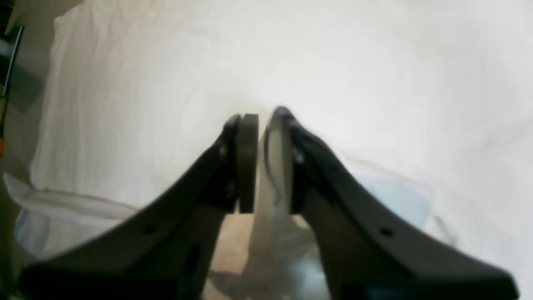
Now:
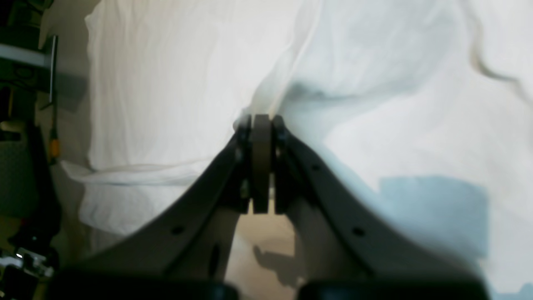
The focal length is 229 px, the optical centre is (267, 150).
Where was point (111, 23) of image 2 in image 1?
[82, 34]
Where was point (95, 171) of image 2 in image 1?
[36, 191]
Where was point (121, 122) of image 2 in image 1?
[76, 142]
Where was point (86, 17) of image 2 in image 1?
[57, 19]
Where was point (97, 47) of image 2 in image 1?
[62, 53]
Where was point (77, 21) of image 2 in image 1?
[44, 17]
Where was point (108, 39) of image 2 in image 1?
[76, 49]
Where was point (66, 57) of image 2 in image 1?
[24, 51]
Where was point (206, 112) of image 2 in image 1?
[171, 159]
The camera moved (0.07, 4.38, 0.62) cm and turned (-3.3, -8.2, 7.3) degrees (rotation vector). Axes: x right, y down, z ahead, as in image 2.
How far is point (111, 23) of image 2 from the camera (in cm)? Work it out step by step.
In image 1: (82, 34)
Lens distortion: small
With the camera's turn undone = (82, 34) rotated by (3.3, 8.2, -7.3) degrees = (114, 51)
Shift in y = 51 - 23 = 28 px
Pixels from centre = 51 - 150 = -99 px
Depth = (focal length · move down - pixels from centre · move ahead) / shift = (229 · 4.38 - (-99) · 0.62) / 28 = (1003.02 - (-61.38)) / 28 = 1064.4 / 28 = 38.0 cm
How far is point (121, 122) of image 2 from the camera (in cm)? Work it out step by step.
In image 1: (76, 142)
Lens distortion: small
With the camera's turn undone = (76, 142) rotated by (3.3, 8.2, -7.3) degrees = (125, 150)
Shift in y = 150 - 122 = 28 px
Pixels from centre = 150 - 150 = 0 px
Depth = (focal length · move down - pixels from centre · move ahead) / shift = (229 · 4.38 - 0 · 0.62) / 28 = (1003.02 - 0) / 28 = 1003.02 / 28 = 35.8 cm
